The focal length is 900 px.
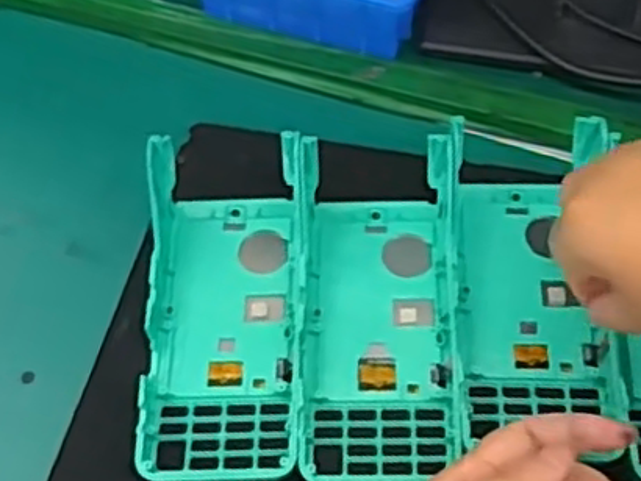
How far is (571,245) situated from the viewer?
0.354 m

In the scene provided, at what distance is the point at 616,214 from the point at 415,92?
0.715 ft

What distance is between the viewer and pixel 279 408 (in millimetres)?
440

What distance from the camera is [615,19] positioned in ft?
1.749

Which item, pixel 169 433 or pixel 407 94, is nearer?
pixel 169 433

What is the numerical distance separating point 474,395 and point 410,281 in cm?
6.7

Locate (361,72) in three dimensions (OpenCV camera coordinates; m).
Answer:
(0.025, -0.102, 0.539)

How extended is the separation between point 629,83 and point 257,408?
28.5 centimetres

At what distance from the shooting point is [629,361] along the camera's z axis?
0.433 m

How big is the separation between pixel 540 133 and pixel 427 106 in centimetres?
6.6

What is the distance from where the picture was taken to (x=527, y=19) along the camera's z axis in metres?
0.538

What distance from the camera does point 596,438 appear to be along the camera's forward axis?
0.373 metres

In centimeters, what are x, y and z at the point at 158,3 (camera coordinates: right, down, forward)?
(-10.4, -15.3, 57.6)

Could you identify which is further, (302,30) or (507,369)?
(302,30)

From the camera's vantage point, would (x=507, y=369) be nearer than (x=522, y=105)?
Yes

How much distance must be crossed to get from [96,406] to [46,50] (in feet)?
1.475

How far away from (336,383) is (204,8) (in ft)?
0.860

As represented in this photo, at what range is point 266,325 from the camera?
46.0 centimetres

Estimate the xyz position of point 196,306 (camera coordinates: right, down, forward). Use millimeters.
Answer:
(-63, 34, 465)

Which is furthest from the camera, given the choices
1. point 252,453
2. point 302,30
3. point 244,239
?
point 302,30

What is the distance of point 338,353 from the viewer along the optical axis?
448 mm

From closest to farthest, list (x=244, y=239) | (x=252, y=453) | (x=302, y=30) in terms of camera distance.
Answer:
(x=252, y=453) → (x=244, y=239) → (x=302, y=30)

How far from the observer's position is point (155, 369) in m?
0.447
